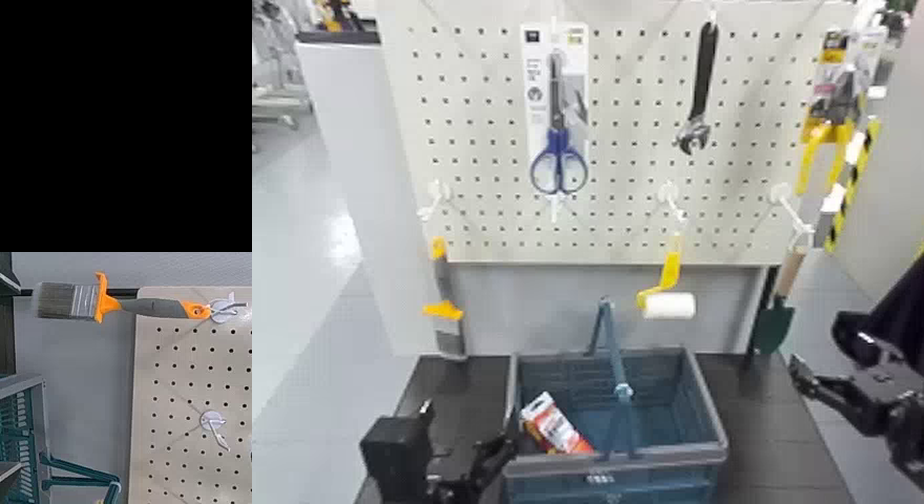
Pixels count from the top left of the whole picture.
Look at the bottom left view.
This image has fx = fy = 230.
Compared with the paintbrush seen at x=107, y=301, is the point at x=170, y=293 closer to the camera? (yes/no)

No.

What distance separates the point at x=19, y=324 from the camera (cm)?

Approx. 46.4 cm.

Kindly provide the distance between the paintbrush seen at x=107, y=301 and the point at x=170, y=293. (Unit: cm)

Approx. 12.2 cm.

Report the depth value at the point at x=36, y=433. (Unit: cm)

Approx. 33.1 cm.

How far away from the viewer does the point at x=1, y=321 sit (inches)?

Approx. 18.1 in.

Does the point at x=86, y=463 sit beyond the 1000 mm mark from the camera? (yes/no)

No.

